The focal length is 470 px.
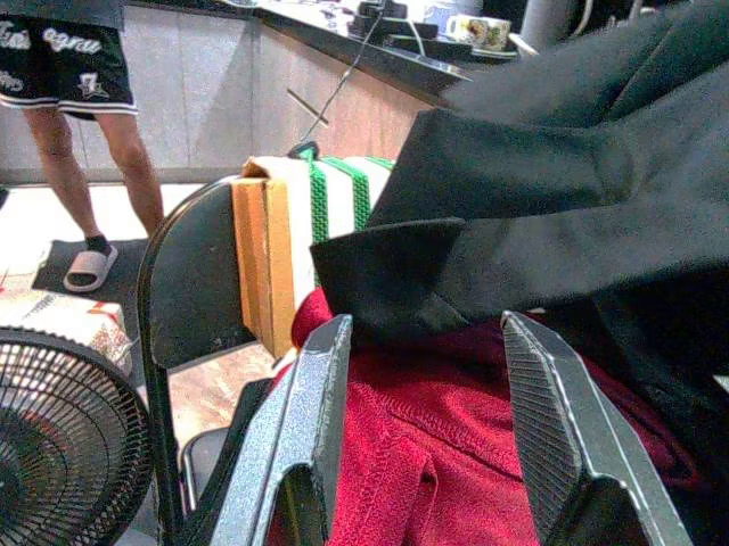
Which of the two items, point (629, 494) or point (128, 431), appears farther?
point (128, 431)

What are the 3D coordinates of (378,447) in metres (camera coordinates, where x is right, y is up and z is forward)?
(0.002, -0.062, 0.166)

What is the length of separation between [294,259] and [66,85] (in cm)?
110.9

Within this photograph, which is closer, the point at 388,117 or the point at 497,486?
the point at 497,486

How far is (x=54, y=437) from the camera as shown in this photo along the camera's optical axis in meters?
0.481

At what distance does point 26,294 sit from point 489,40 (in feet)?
4.201

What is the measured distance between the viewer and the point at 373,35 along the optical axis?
40.85 inches

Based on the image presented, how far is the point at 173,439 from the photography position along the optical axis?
0.470m

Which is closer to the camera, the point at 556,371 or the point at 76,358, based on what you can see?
the point at 556,371

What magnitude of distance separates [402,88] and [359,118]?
0.204 metres

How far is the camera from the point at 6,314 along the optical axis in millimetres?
964

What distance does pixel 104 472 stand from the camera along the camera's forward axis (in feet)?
1.712

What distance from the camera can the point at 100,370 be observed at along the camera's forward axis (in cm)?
47.8

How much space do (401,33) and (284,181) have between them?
2.817ft

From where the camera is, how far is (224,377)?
1.180m

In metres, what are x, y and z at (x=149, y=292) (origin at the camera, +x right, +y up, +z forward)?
(-0.205, -0.018, 0.426)

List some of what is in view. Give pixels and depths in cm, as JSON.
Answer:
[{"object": "red fabric garment", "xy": [433, 455], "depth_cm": 16.3}]

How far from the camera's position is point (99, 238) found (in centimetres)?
140.9
